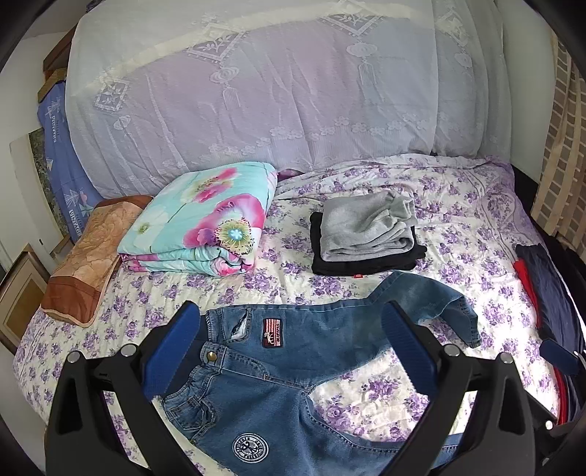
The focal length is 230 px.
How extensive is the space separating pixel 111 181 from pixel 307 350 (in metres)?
1.060

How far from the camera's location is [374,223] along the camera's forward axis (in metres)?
0.481

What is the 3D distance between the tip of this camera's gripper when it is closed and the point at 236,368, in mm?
268

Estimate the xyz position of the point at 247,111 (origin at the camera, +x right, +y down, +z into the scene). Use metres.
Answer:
(-0.144, -0.430, 0.658)

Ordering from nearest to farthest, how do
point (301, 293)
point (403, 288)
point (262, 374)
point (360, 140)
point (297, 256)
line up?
1. point (262, 374)
2. point (403, 288)
3. point (301, 293)
4. point (297, 256)
5. point (360, 140)

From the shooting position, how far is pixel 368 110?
2.000 ft

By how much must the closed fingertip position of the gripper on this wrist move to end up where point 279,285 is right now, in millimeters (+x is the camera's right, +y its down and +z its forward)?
(-23, 68, 372)

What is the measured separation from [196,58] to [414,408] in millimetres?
1055

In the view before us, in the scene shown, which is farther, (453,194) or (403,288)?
(453,194)

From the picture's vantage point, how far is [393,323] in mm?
96

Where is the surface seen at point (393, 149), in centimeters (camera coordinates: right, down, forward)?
(35.5, -31.2, 66.9)

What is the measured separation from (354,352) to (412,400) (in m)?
0.143

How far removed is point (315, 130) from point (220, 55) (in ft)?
1.404

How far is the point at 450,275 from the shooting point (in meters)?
0.448

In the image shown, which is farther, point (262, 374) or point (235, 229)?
point (235, 229)

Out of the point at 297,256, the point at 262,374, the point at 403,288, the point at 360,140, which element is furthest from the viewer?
the point at 360,140

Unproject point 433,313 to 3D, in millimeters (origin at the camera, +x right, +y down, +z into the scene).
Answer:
(247, 128, 315)

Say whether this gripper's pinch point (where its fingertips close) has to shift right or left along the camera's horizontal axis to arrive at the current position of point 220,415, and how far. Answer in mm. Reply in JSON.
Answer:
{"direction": "left", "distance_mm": 107}

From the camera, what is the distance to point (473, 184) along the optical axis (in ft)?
1.893

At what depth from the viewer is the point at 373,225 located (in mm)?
471

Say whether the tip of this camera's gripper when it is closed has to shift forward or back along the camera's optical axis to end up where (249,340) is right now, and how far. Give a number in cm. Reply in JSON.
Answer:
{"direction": "forward", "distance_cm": 25.0}

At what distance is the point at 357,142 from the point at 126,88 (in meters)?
0.886

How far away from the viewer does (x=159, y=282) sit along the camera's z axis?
0.523 metres

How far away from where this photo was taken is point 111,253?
1.881 ft

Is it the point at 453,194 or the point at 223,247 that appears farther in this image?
the point at 453,194

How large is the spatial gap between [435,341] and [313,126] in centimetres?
75.0

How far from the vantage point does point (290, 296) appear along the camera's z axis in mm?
474
